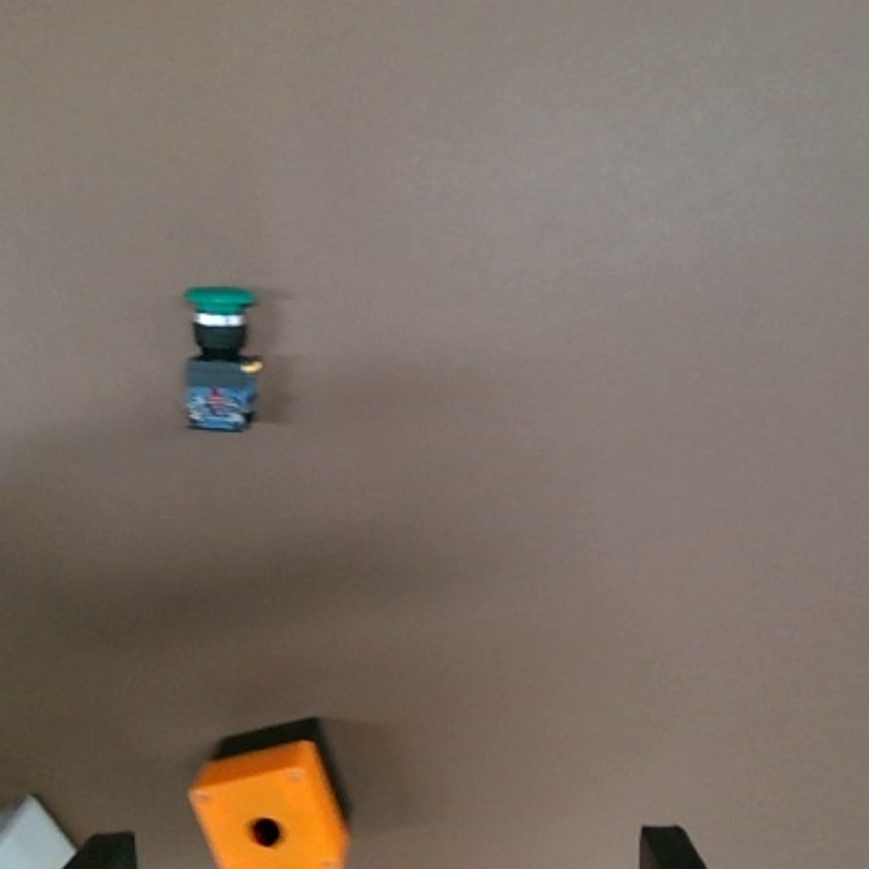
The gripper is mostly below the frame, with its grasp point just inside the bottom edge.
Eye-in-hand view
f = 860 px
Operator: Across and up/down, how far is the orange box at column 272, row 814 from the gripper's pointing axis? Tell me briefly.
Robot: It's 3.6 in left and 6.0 in down.
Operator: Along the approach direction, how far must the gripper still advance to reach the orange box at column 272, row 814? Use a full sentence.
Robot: Depth-wise, along the approach, the orange box at column 272, row 814 lies in front of the fingers by 13.5 in.
